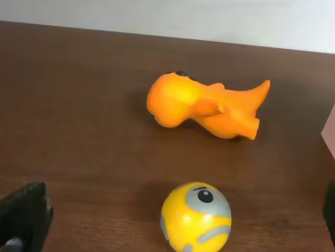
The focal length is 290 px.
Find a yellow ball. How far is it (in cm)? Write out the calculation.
Pixel: (197, 217)
Edge pixels: (161, 217), (231, 217)
Apparent size = 231 - 161 = 70 px
True size ~ 5.6 cm
Depth = focal length * true size / apparent size = 290 * 5.6 / 70 = 23.2 cm
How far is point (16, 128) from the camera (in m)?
0.34
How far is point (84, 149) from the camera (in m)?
0.33
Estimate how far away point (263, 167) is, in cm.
32.7
